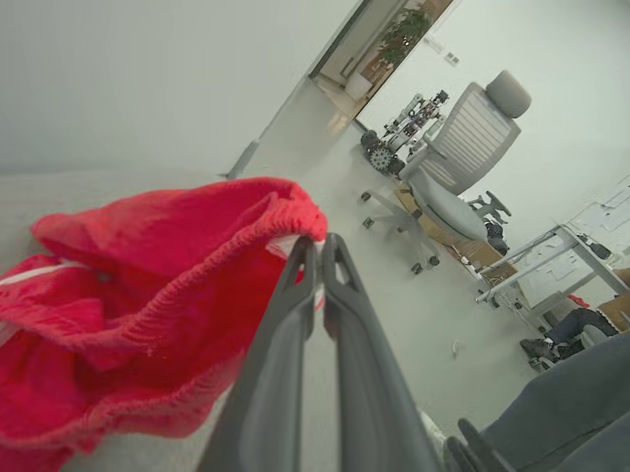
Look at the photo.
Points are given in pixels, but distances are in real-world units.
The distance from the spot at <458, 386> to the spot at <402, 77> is 2.76 meters.
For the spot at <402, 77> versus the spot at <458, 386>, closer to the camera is the spot at <458, 386>.
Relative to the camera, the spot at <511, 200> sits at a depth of 3.08 meters.
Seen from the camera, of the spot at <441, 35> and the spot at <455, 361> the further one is the spot at <441, 35>.
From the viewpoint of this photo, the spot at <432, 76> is 2.96 meters away.
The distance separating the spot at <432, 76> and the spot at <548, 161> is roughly 1.33 meters.
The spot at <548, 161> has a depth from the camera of 2.92 meters.
